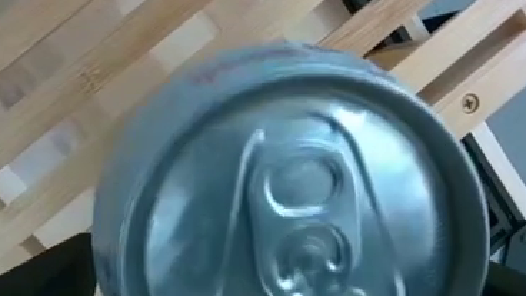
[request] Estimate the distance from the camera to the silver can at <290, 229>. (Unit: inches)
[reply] About 3.0 inches.
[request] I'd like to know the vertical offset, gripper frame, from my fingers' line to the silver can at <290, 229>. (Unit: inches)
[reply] Up by 0.8 inches.
